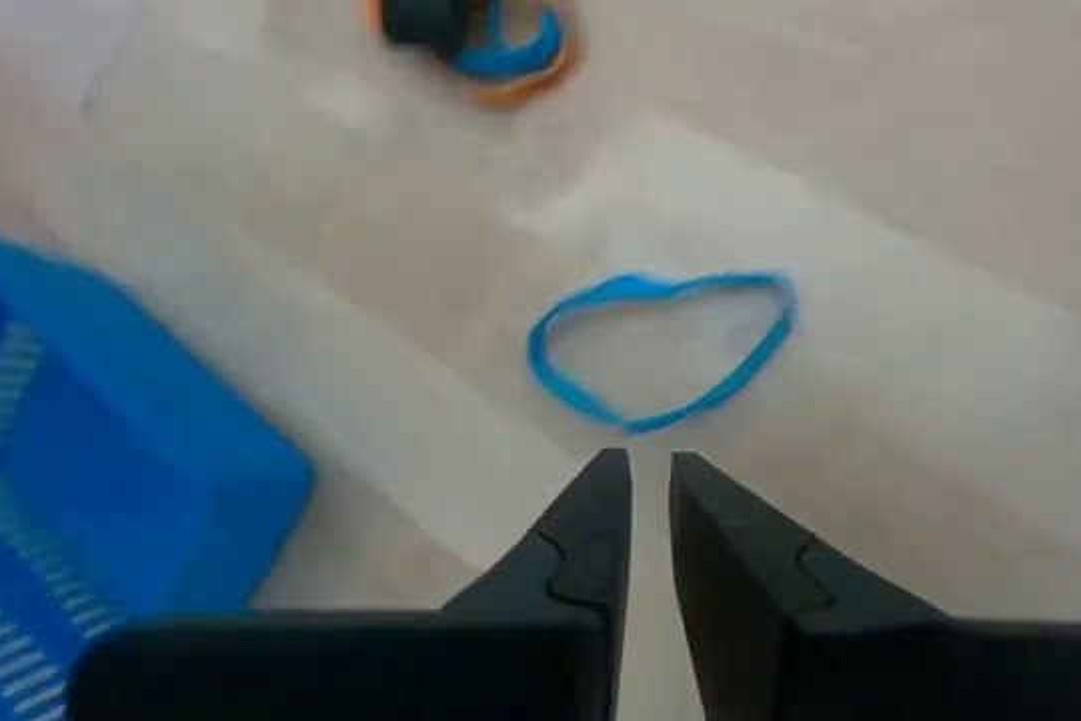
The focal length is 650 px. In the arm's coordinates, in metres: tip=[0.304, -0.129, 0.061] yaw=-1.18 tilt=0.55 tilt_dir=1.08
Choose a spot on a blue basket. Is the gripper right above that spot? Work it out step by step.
Blue basket: pixel (131, 487)
Spot straight below the gripper: (725, 449)
Error right in the image ≈ -0.215 m
Error up in the image ≈ -0.021 m
Image right, in the arm's axes = (cos(yaw), sin(yaw)) = (cos(-1.18), sin(-1.18)) = (0.381, -0.925)
Image up, in the arm's axes = (-sin(yaw), cos(yaw)) = (0.925, 0.381)
Move = error right · image right + error up · image up = -0.215 · (0.381, -0.925) + (-0.021) · (0.925, 0.381) = (-0.101, 0.191) m
New position = tip + move = (0.304, -0.129) + (-0.101, 0.191) = (0.203, 0.062) m
Distance to move = √((-0.101)² + 0.191²) = 0.216 m
Lined up (within 0.02 m)? 0.216 ≥ 0.02, so no
